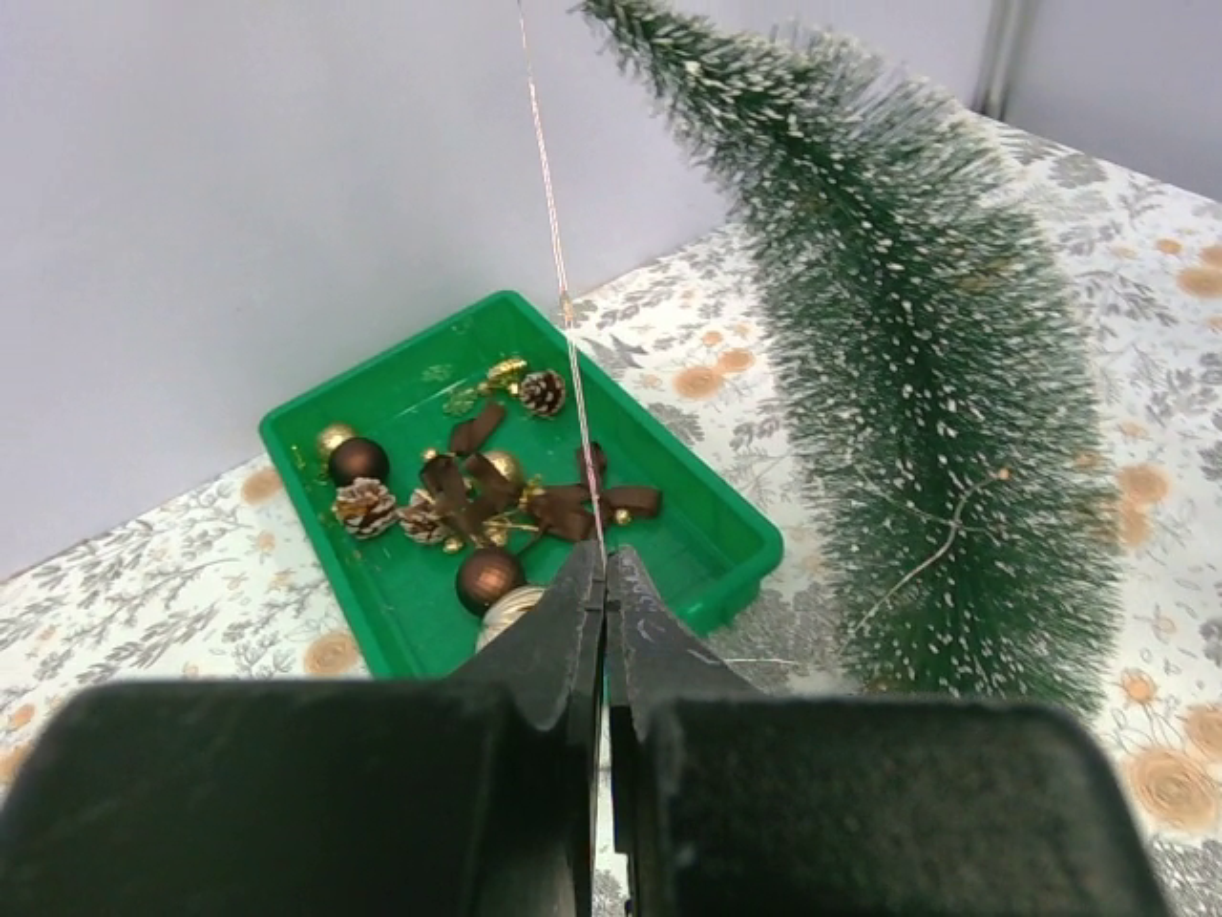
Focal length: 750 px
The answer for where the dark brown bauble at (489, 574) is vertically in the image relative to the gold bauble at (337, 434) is down.
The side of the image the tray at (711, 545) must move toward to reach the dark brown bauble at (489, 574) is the left.
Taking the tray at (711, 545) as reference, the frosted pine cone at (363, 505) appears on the left side in the photo.
